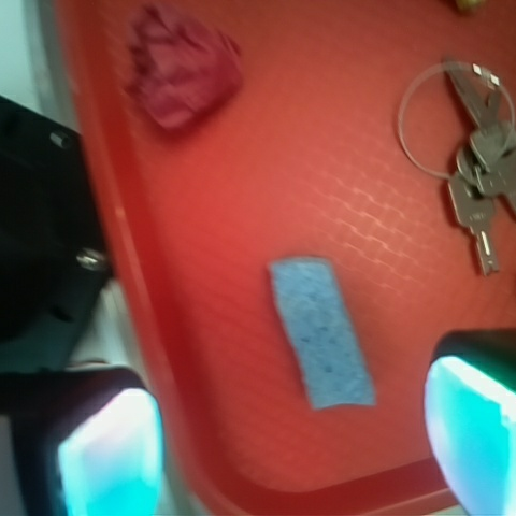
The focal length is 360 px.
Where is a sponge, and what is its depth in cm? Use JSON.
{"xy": [321, 332], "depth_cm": 15.0}
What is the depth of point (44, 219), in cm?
16.2
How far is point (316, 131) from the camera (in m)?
0.169
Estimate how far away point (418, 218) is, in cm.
16.9
